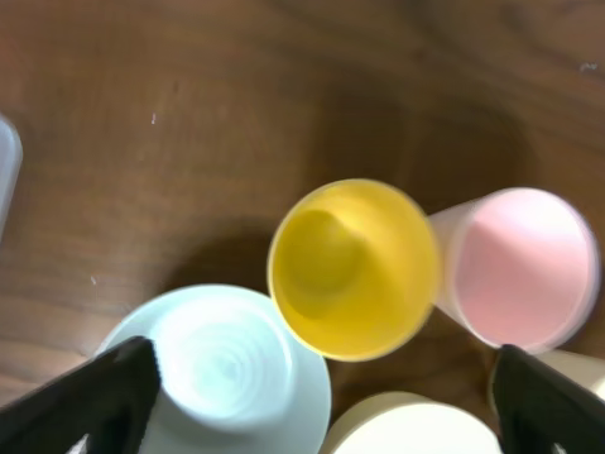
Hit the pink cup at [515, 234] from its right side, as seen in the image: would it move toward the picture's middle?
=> yes
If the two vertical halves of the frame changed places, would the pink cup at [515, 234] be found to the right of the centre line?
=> no
